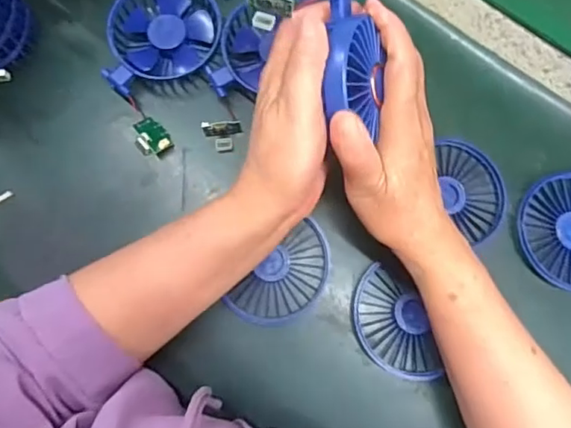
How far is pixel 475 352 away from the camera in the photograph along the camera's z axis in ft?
1.179

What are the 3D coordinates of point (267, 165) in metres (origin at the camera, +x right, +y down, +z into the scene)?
(-0.010, -0.030, 0.311)

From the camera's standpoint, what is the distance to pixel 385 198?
13.08 inches

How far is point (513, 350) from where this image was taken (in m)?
0.354

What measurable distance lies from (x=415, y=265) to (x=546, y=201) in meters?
0.153

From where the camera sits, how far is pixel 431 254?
34.6 centimetres

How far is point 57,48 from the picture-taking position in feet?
1.457

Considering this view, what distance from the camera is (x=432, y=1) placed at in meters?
0.456

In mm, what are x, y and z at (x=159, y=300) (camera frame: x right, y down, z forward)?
(-75, 48, 338)

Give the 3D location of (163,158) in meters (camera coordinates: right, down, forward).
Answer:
(-0.098, -0.048, 0.442)

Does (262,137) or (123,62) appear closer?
(262,137)

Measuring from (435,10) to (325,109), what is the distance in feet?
0.695

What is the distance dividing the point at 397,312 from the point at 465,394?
73 millimetres

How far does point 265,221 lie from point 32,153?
246mm

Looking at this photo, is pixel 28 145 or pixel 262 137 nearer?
pixel 262 137

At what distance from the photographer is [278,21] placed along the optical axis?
332 mm

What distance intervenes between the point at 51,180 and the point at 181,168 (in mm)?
115

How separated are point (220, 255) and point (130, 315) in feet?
0.206

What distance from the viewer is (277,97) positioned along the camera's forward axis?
31.0 cm

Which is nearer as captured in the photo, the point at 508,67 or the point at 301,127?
the point at 301,127

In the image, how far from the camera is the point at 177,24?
43.2 centimetres
